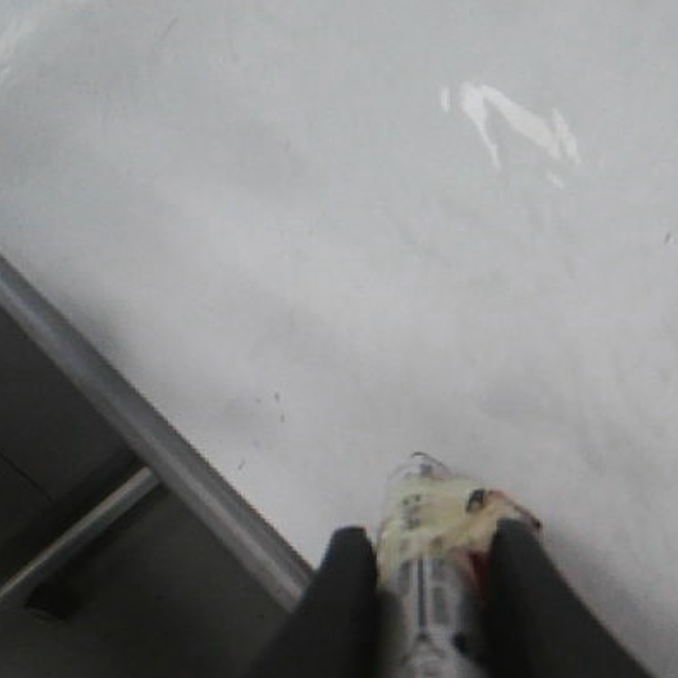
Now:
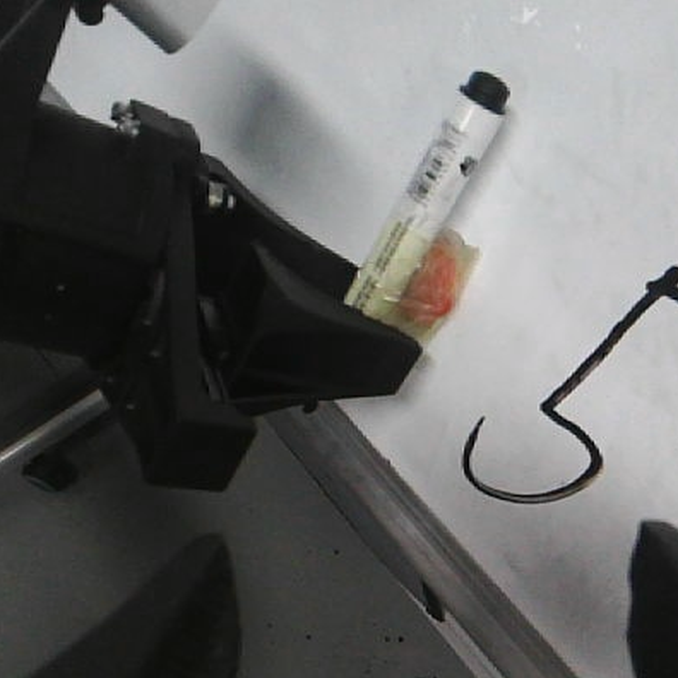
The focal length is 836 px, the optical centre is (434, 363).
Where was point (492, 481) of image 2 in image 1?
hidden
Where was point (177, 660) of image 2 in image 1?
on the gripper
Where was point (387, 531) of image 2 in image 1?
hidden
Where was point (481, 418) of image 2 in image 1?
hidden
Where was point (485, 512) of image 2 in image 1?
hidden
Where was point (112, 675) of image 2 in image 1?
on the gripper
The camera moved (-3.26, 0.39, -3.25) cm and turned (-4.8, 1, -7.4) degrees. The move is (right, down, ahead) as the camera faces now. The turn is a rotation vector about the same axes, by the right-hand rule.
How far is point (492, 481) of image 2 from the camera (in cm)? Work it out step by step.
Same point in image 1: hidden, so can't triangulate
Estimated depth ≈ 28.1 cm
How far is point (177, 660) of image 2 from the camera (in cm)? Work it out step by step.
Same point in image 1: it moves with the camera, so can't triangulate
Estimated depth ≈ 8.9 cm
